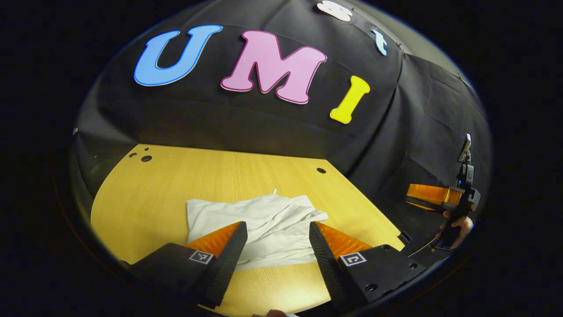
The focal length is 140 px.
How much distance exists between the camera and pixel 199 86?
364mm

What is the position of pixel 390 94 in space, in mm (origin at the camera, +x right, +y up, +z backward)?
(760, 525, -650)

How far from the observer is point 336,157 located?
89.2 centimetres

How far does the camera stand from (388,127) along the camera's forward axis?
30.35 inches

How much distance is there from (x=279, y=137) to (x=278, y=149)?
0.08 m

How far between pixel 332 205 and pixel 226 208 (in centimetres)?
36.5

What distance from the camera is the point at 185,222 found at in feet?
0.85

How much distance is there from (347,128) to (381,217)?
0.57 metres

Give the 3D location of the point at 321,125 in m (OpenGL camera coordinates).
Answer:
(0.204, 0.208, -0.673)

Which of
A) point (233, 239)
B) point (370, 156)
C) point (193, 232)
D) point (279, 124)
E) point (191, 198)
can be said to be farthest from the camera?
point (370, 156)

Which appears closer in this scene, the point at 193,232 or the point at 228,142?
the point at 193,232

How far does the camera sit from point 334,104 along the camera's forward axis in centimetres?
60.3

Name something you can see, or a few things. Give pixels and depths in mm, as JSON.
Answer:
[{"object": "table", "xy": [175, 176], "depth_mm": 395}, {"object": "folded trousers", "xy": [259, 229], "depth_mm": 294}]

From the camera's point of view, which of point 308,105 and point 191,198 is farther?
point 308,105

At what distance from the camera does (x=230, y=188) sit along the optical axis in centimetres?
43.7

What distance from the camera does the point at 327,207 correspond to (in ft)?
1.50

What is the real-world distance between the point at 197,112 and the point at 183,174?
0.26 m

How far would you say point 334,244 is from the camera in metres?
0.09
